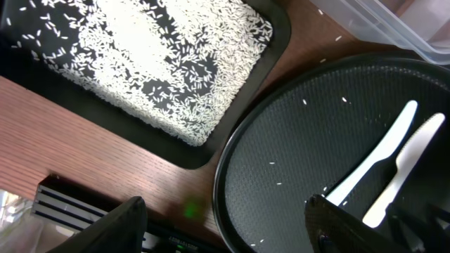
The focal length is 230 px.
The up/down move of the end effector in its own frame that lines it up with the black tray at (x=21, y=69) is two centimetres up.
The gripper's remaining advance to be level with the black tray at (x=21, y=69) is seventeen centimetres.
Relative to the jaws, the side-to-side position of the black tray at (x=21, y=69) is twenty-two centimetres to the left.
